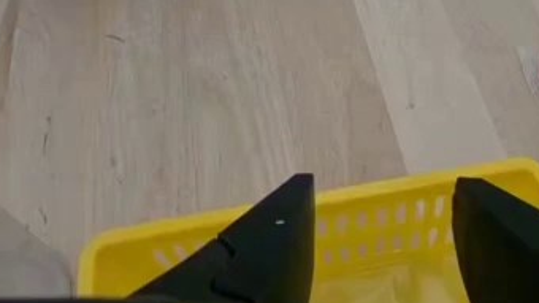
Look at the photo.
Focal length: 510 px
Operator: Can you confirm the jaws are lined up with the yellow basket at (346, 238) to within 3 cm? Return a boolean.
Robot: False
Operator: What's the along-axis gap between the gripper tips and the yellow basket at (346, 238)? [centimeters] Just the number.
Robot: 6.5
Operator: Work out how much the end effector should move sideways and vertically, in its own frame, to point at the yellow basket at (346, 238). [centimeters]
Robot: left by 0.6 / down by 5.7
